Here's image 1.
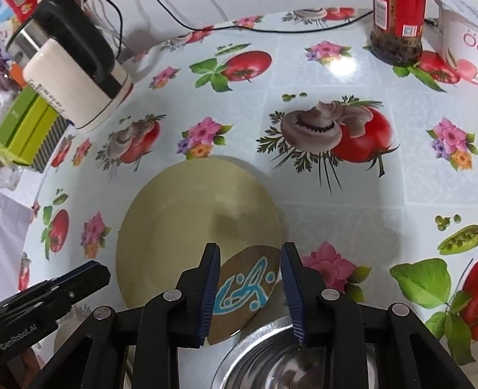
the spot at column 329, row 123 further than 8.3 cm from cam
Yes.

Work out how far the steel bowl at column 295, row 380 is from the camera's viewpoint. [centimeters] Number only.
12.1

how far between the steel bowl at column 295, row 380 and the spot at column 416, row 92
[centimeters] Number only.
27.5

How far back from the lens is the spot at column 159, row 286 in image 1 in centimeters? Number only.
17.7

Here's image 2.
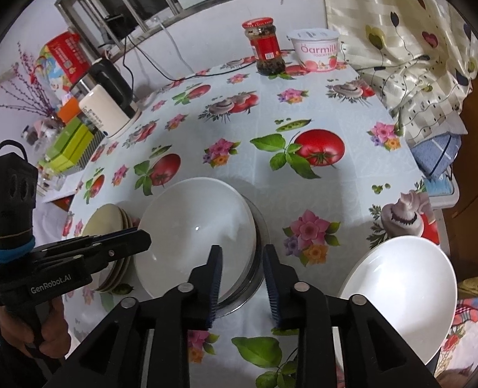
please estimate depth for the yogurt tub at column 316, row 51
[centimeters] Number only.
28.3

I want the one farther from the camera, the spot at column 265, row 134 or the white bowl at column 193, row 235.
spot at column 265, row 134

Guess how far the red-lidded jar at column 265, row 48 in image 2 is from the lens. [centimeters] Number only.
30.8

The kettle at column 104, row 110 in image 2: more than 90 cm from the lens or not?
No.

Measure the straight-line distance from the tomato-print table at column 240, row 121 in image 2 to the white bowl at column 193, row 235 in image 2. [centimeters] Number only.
21.3

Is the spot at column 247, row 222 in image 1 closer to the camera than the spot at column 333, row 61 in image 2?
Yes.

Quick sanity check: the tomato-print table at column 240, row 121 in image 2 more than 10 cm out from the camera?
Yes.

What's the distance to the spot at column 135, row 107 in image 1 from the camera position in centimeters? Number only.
31.8

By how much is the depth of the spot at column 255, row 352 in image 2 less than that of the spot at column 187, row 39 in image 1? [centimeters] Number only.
23.0

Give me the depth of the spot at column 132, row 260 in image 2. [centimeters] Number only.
23.9

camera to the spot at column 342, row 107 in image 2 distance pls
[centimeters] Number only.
25.3

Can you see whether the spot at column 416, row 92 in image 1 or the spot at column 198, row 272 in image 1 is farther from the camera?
spot at column 416, row 92 in image 1

